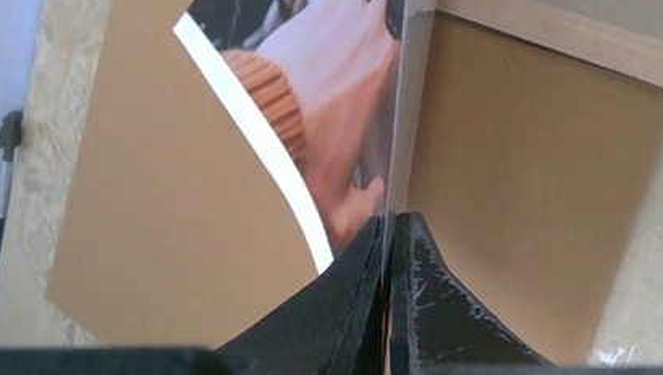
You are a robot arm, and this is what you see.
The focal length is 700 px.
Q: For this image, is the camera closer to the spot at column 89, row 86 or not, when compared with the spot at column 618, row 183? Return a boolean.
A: false
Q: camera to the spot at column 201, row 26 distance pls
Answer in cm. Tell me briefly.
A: Around 44.7 cm.
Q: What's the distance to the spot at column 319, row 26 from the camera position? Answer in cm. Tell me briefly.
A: Roughly 39.5 cm from the viewpoint.
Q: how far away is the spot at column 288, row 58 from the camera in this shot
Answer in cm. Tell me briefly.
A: It's about 40.8 cm away.
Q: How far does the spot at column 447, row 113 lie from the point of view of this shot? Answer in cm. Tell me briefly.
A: 37.7 cm.
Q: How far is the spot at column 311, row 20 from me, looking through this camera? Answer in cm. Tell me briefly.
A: Approximately 39.8 cm.
